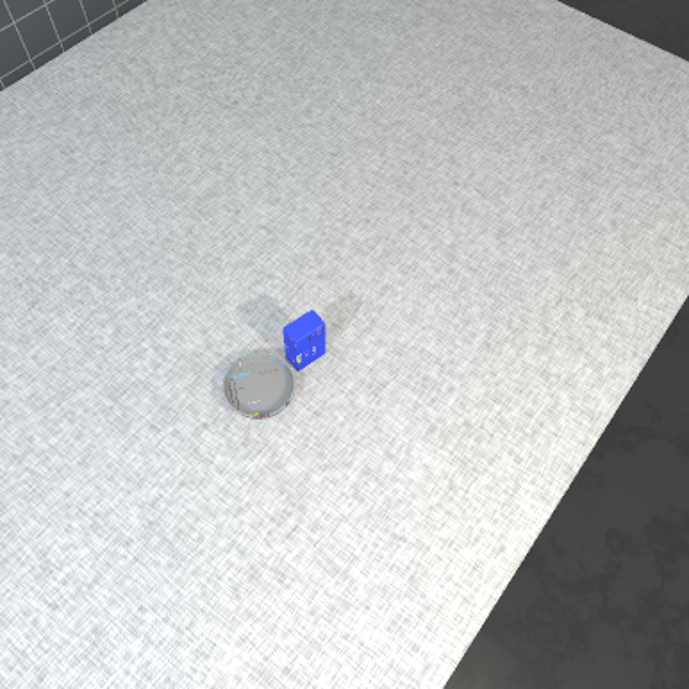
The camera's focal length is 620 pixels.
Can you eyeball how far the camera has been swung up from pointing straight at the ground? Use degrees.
Roughly 32 deg
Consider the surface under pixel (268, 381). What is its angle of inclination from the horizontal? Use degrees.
Roughly 0 deg
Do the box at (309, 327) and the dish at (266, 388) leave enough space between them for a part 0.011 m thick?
No
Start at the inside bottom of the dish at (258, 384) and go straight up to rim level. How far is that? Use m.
Roughly 0.009 m
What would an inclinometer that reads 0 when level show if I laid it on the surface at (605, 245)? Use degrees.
Roughly 0 deg
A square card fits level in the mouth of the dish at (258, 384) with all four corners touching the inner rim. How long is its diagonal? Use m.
Roughly 0.062 m
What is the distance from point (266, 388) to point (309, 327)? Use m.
Roughly 0.071 m
